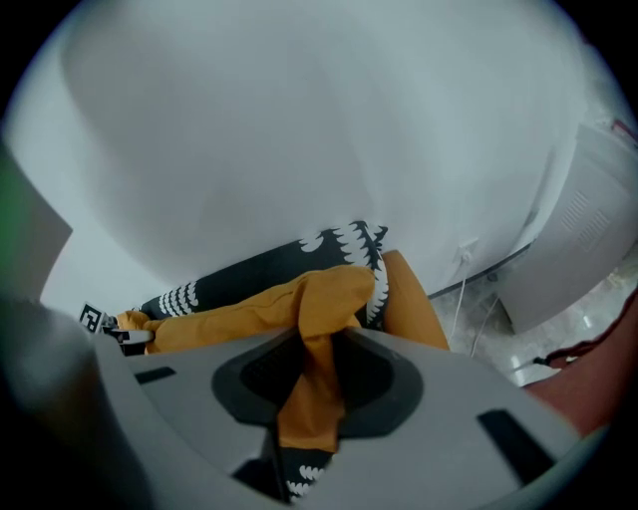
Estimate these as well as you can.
i need the depth for pixel (259, 244)
A rough figure will do.
=> Roughly 30 centimeters.
Pick the farther one: pixel (226, 286) or pixel (223, 134).
=> Probably pixel (226, 286).
What's the length of the vector from pixel (220, 155) to pixel (226, 286)? A rough figure will do.
=> My estimate is 28 centimeters.
